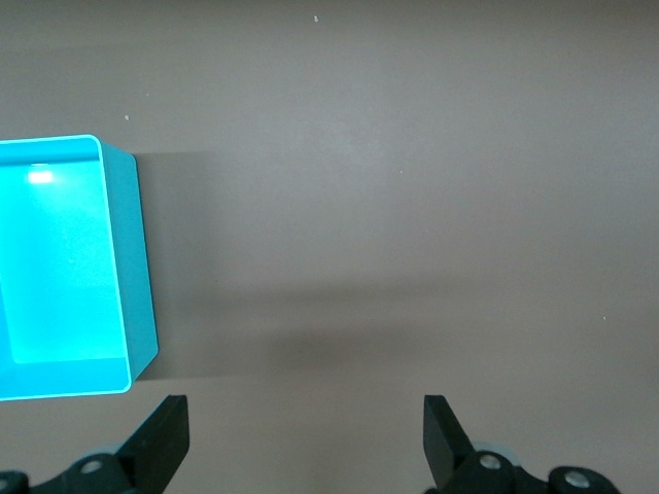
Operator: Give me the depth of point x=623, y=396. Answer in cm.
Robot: ~60.4 centimeters
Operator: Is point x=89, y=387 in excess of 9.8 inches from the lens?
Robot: Yes
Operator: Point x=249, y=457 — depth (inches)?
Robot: ~24.5 inches
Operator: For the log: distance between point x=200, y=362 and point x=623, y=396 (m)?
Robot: ~0.647 meters
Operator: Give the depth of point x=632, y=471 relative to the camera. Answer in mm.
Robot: ~620 millimeters
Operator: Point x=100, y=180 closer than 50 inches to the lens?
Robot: Yes
